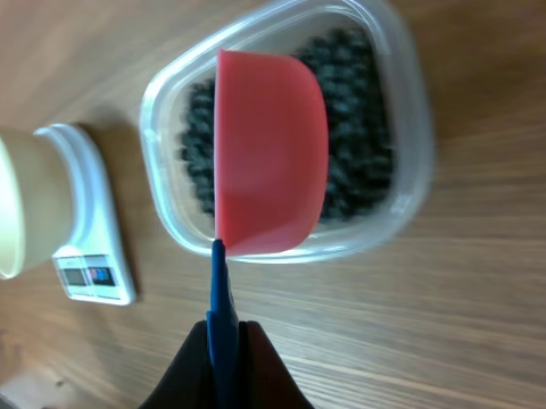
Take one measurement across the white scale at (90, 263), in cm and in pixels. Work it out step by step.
True span ≈ 21.5 cm
Opposite edges: (58, 124), (100, 302)
Span in the image = sqrt((100 - 58)^2 + (302 - 124)^2) = 183 px
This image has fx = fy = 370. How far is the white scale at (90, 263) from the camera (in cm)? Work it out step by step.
Depth = focal length * true span / span in the image = 370 * 21.5 / 183 = 43.5 cm
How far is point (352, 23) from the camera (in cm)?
16.0
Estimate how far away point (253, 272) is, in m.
0.30
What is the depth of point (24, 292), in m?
0.69
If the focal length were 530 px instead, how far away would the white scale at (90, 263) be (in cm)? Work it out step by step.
Depth = focal length * true span / span in the image = 530 * 21.5 / 183 = 62.3 cm
